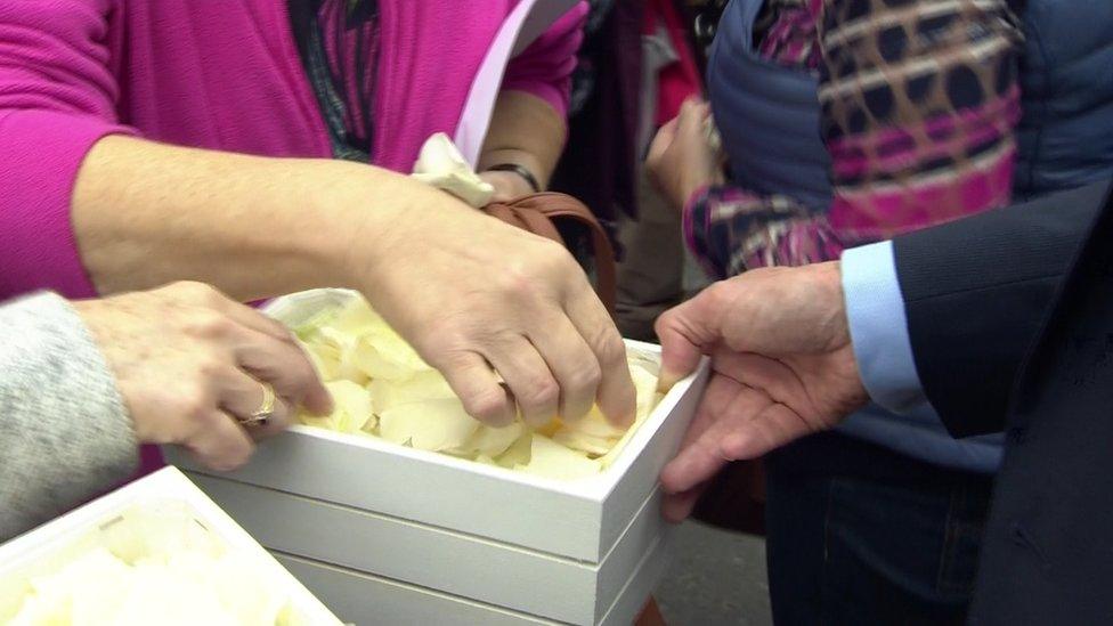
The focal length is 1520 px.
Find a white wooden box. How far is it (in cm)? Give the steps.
Position in the image: (458, 513)
Opposite edges: (167, 454), (664, 531)
Apparent span = √((664 − 167)² + (531 − 454)²) = 503 px
Actual span ≈ 29.1 cm
Distance from the camera = focal length × actual span ÷ apparent span = 1520 × 29.1 ÷ 503 = 87.9 cm
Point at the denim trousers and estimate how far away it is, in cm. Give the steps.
Position in the image: (870, 536)
Opposite edges: (765, 518), (977, 552)
Apparent span = √((977 − 765)² + (552 − 518)²) = 215 px
Actual span ≈ 16.8 cm
Distance from the camera = focal length × actual span ÷ apparent span = 1520 × 16.8 ÷ 215 = 118.8 cm
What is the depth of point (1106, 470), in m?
0.822
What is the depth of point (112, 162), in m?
0.955
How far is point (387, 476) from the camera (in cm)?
87.2
